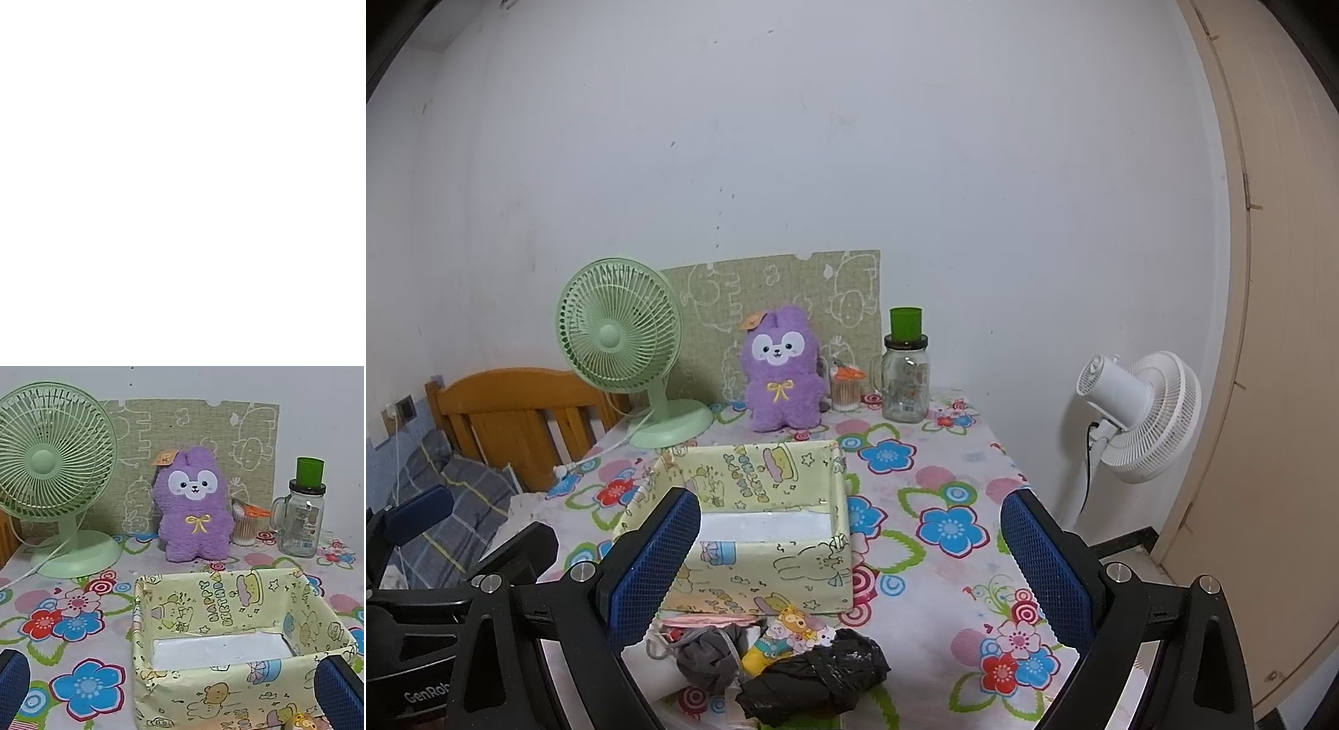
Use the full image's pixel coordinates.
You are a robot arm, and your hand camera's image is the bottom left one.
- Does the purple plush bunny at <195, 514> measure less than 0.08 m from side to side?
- nope
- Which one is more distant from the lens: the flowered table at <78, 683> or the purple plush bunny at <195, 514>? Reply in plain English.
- The purple plush bunny sits farther back.
